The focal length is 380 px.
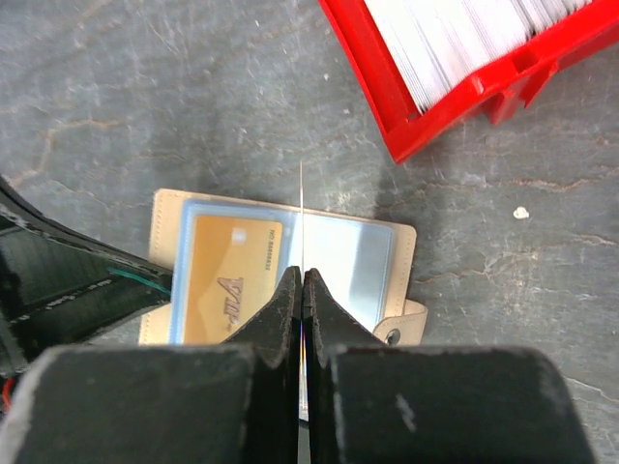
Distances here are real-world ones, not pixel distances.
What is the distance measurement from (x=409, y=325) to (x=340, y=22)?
6.60 inches

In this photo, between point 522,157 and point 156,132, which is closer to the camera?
point 522,157

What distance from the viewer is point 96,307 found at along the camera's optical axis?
7.48 inches

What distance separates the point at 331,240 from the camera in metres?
0.23

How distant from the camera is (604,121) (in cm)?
18.3

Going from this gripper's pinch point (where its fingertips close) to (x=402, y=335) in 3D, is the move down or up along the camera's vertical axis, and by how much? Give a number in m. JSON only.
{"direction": "down", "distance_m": 0.041}

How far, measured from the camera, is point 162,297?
208 millimetres

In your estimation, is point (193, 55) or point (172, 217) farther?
point (193, 55)

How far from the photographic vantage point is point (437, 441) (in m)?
0.03

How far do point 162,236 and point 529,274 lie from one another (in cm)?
20.2

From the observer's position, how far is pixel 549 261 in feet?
0.63

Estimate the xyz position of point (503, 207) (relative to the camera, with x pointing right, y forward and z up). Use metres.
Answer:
(0.104, 0.200, 0.014)

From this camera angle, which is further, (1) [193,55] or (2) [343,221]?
(1) [193,55]

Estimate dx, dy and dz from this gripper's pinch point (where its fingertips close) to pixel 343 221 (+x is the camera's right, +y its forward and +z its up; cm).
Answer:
(2.4, 8.0, 2.5)

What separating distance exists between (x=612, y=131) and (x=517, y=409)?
21.0cm

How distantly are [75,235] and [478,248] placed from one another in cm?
21.2

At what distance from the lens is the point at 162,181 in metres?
0.28

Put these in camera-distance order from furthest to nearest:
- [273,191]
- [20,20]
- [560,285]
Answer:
[20,20] → [273,191] → [560,285]

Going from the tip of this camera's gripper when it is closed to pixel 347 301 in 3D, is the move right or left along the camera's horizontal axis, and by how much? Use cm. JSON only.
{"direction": "right", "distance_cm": 2.6}

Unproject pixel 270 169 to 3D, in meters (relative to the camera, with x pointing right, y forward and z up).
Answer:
(-0.024, 0.247, 0.042)

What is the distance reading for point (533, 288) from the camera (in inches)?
7.73

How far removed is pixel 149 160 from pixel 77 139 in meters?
0.08

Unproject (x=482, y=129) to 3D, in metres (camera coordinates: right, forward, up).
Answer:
(0.094, 0.202, 0.056)

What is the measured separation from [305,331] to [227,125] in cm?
20.1

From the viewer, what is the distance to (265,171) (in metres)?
0.25

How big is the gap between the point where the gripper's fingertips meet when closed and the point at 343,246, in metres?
0.08

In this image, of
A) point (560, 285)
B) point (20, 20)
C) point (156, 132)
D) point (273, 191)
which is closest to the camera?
point (560, 285)
